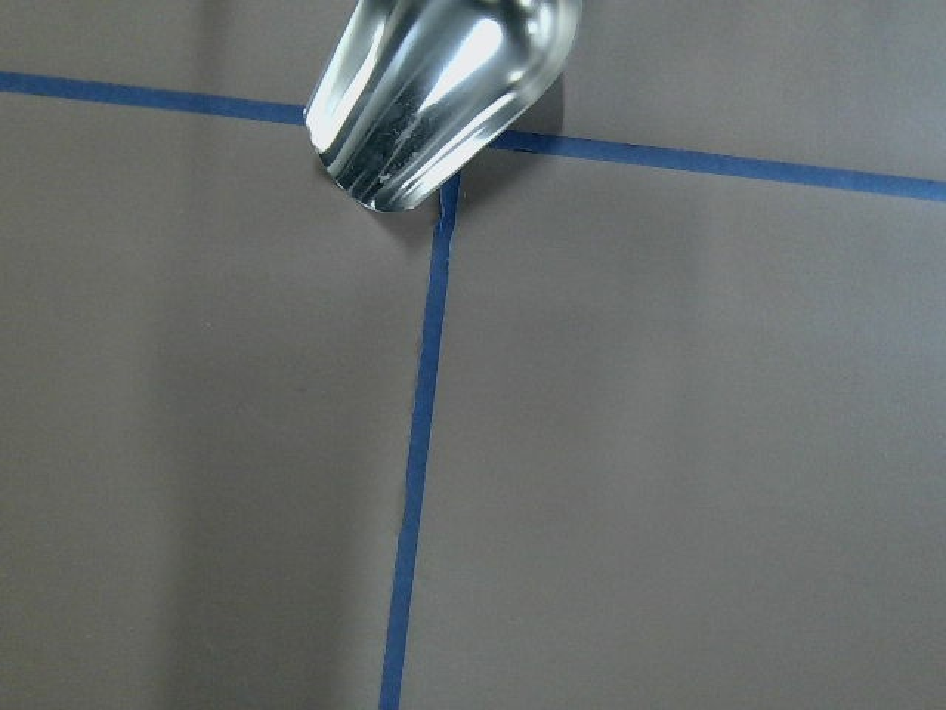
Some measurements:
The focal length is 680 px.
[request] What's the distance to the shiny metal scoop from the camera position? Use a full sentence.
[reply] The scene depth at the shiny metal scoop is 32.7 cm.
